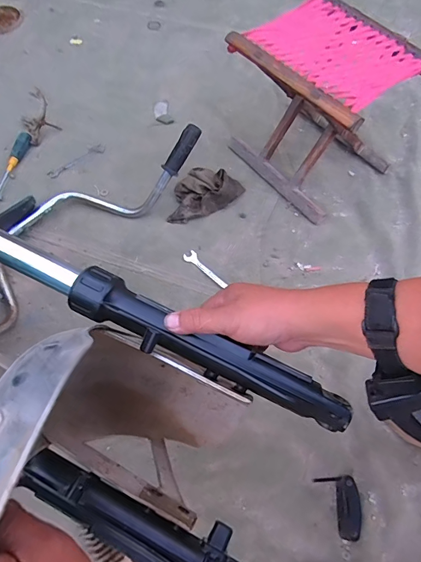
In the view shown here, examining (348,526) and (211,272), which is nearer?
(348,526)

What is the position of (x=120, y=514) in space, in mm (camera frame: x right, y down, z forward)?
(-82, 214, 362)

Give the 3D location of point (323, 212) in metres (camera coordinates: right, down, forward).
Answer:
(0.265, -0.161, 0.886)

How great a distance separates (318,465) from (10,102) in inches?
46.60

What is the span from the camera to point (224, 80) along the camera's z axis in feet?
3.674

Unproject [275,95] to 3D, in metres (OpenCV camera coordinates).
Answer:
(0.185, -0.526, 1.082)

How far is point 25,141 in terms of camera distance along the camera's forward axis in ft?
3.273

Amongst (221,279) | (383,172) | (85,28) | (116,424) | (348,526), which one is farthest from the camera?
(85,28)

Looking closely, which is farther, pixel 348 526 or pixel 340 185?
pixel 340 185

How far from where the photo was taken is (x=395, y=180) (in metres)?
0.899

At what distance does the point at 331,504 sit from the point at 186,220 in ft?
2.036

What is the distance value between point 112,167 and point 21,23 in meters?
0.703

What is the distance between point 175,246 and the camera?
86.6 centimetres

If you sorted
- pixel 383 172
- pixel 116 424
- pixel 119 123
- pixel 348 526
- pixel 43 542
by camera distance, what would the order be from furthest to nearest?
1. pixel 119 123
2. pixel 383 172
3. pixel 348 526
4. pixel 116 424
5. pixel 43 542

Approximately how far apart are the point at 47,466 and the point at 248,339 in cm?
22.5

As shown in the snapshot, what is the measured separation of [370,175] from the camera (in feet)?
3.019

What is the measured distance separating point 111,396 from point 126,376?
0.040 m

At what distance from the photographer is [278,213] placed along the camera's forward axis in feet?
2.888

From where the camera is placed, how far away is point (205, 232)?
2.861 feet

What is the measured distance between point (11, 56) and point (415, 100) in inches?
46.87

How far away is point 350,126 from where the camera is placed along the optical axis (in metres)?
0.629

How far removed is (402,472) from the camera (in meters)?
0.631

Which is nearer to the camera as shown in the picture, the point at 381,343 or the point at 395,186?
the point at 381,343
